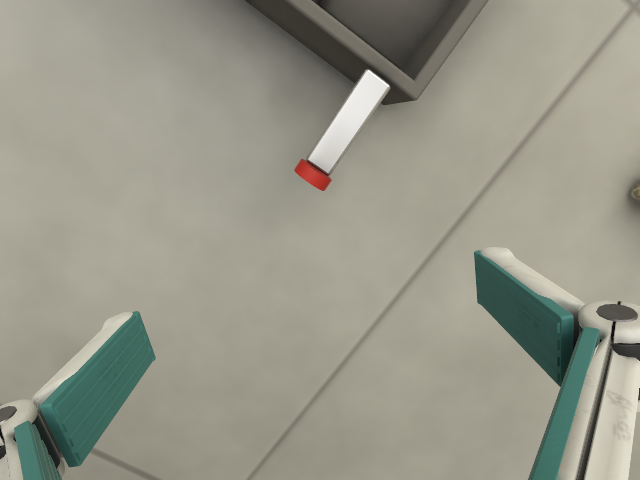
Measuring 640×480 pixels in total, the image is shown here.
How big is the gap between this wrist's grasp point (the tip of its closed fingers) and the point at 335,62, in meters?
0.180

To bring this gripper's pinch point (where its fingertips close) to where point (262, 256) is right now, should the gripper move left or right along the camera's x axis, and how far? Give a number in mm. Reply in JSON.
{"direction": "left", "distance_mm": 46}

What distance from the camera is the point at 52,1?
28.1 centimetres

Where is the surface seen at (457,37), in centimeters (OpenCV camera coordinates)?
(7.1, -10.4, 20.1)

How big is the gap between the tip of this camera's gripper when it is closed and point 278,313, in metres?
0.196

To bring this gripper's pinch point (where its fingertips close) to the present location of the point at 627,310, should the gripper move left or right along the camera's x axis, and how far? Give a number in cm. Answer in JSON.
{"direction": "right", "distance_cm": 8.6}

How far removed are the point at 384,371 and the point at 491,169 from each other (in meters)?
0.210

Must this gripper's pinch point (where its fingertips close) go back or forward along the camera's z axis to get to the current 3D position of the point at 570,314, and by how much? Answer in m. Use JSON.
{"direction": "back", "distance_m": 0.061}

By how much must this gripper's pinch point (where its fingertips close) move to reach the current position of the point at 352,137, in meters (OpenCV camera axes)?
(0.022, -0.082, 0.034)

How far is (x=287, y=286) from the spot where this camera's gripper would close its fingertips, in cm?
18.3

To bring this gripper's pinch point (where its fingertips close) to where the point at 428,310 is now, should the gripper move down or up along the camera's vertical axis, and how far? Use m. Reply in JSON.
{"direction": "down", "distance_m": 0.037}

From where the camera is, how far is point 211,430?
1.306ft

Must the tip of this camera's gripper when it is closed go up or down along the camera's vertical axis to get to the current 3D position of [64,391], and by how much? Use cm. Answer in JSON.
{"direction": "down", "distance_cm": 1.8}

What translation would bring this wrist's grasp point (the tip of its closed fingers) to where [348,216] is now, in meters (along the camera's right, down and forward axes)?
(0.029, -0.049, 0.162)

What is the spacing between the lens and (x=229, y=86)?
300 millimetres

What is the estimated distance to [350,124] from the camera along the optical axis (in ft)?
0.662

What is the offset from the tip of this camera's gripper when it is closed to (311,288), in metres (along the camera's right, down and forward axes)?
(-0.003, 0.015, 0.182)

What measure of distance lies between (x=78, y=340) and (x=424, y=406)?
1.117 ft

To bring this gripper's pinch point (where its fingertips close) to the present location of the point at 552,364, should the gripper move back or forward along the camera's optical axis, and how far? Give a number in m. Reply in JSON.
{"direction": "back", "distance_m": 0.053}

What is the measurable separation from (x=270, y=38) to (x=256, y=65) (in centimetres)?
2.2
